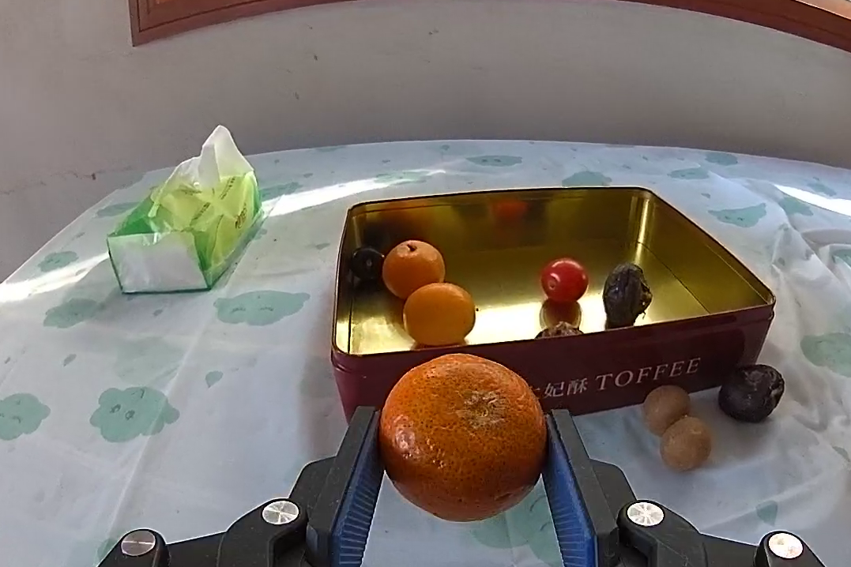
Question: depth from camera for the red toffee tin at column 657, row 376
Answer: 22.8 cm

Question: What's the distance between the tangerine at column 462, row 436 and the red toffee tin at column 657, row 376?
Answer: 16.1 cm

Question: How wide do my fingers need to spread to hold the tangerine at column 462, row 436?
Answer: 3.9 cm

